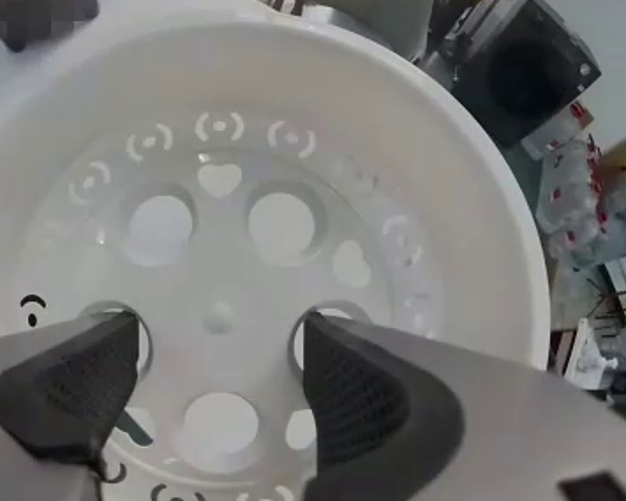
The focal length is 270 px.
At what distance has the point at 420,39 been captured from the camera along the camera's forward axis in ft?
2.440

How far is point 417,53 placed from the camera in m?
0.732

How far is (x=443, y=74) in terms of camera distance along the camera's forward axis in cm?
193.2

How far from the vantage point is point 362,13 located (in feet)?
2.609
